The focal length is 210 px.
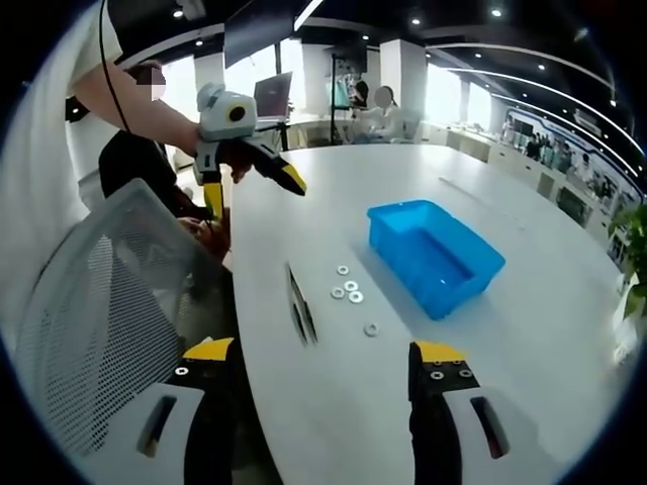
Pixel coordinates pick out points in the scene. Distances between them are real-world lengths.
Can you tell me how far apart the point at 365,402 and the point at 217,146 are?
1.066 feet

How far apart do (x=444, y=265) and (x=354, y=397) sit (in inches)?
8.04

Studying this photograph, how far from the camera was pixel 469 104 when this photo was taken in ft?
11.331

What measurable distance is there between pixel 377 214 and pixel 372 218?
0.046 feet

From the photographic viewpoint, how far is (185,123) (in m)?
0.235

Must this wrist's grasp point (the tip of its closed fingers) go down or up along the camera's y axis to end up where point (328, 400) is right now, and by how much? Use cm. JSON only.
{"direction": "down", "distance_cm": 6.1}

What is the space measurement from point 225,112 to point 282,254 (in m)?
0.206

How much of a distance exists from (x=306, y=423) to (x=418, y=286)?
17.2 centimetres

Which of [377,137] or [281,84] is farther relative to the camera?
[377,137]

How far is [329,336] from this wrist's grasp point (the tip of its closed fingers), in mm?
69

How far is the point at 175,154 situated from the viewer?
10.935 feet

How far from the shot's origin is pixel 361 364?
6.55 inches

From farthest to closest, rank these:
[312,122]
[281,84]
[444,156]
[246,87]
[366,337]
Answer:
[246,87] → [312,122] → [444,156] → [281,84] → [366,337]

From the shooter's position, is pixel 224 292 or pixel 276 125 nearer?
pixel 224 292

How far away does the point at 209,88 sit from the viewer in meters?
0.186

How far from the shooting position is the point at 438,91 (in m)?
3.228

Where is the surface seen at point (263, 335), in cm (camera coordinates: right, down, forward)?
(-6.0, 8.6, 19.2)

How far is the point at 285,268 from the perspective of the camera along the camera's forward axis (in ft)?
0.880

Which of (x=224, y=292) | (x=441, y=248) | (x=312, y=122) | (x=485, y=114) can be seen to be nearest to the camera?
(x=441, y=248)

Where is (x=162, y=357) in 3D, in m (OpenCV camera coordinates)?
(-0.160, 0.108, 0.145)

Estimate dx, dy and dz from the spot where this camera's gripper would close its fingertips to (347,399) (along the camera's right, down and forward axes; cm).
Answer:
(1.4, 6.0, 1.5)

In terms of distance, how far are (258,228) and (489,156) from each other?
2.839 meters

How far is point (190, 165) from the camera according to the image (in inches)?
142.32

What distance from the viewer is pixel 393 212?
0.291 metres

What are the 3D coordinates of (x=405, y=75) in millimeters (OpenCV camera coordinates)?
(1547, -3302, 2861)

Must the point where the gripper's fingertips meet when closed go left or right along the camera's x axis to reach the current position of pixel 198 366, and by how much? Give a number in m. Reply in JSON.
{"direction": "left", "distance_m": 0.056}

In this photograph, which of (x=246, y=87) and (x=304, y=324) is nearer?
(x=304, y=324)
